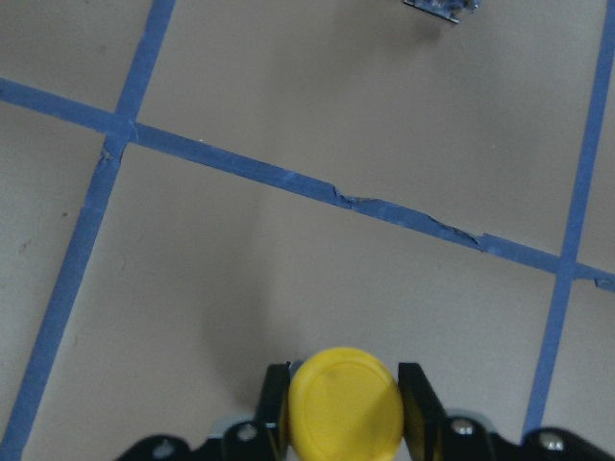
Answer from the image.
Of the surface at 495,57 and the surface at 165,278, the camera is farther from the surface at 495,57.
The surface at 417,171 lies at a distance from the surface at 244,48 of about 11 cm.
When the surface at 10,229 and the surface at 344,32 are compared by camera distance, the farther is the surface at 344,32.
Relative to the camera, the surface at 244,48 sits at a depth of 22 cm.
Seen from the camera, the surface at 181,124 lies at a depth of 21 cm.
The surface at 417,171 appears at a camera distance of 23 cm.
